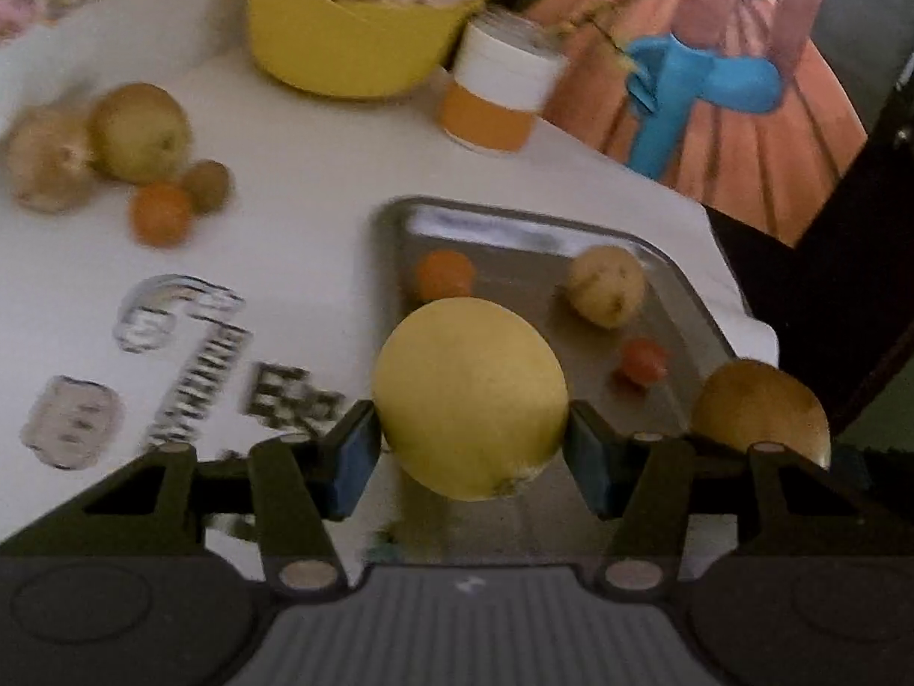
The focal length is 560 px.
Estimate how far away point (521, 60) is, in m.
0.39
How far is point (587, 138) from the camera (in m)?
0.80
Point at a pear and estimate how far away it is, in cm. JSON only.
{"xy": [759, 412], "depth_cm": 15.6}
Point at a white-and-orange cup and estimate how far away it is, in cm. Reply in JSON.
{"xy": [501, 93], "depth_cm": 40.7}
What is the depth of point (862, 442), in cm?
69.0
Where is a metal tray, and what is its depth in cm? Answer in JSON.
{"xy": [688, 311], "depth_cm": 32.8}
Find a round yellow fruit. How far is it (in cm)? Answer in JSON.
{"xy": [471, 397], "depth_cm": 12.5}
